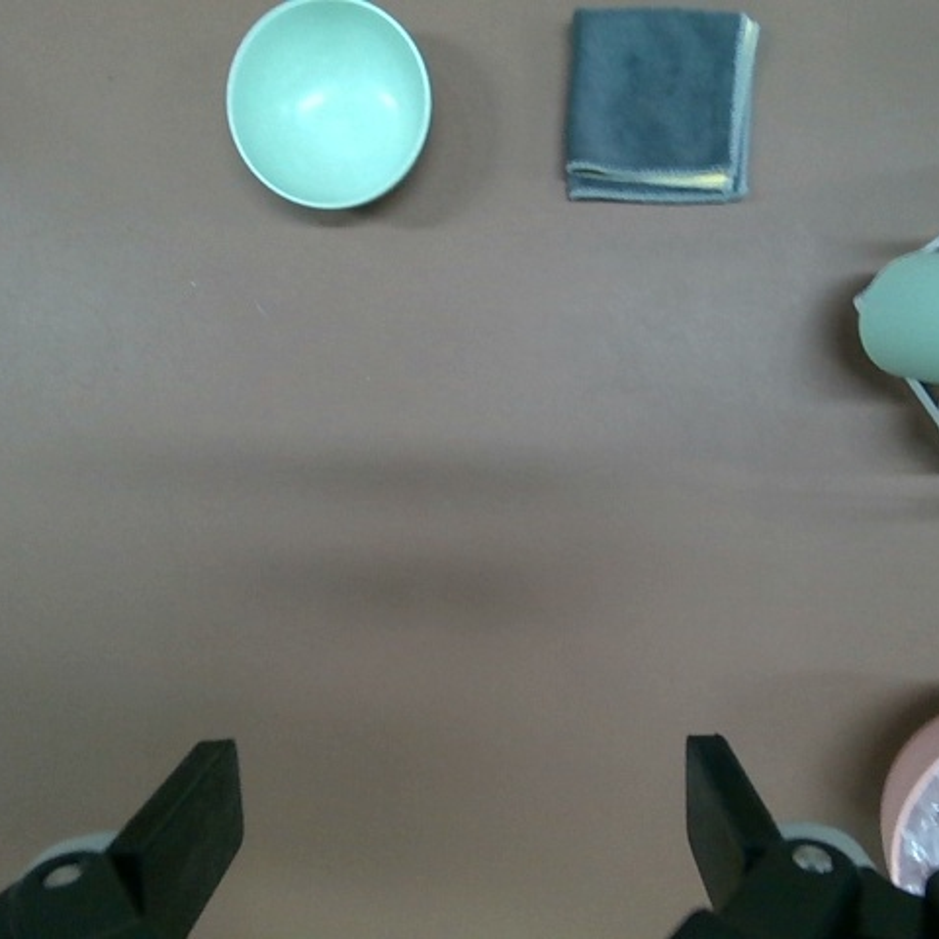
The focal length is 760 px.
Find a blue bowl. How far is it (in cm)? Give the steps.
Pixel: (329, 92)
Edge pixels: (227, 104), (429, 104)
Size in the image = 429 - 227 = 202 px
Actual size ≈ 13.4 cm
Distance = focal length × actual size / size in the image = 760 × 13.4 / 202 = 50.4 cm
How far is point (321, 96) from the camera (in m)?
0.530
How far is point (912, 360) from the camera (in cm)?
44.3
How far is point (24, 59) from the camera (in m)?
0.561
